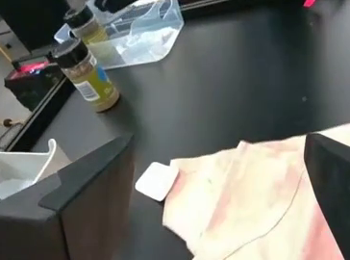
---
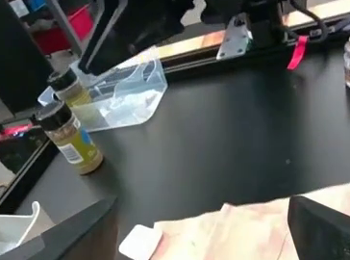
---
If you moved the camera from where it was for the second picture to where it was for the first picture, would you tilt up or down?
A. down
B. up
A
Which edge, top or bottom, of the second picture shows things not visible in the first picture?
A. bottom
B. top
B
